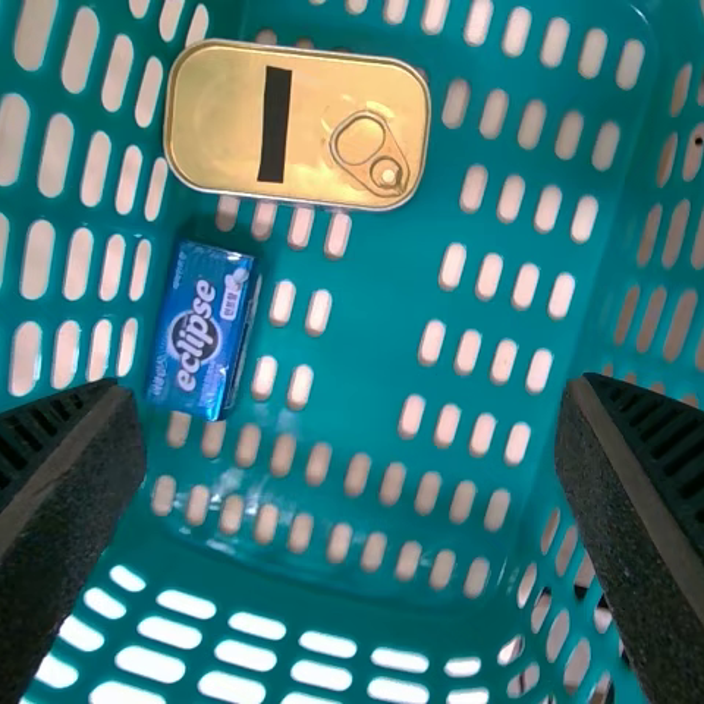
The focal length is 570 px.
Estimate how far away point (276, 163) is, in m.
0.22
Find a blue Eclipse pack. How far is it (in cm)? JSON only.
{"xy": [209, 304], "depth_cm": 25.2}
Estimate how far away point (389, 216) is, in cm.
26.8
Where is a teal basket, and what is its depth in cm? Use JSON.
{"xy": [632, 209], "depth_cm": 25.3}
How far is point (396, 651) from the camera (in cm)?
26.5
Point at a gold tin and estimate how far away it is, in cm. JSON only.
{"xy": [277, 123], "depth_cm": 21.8}
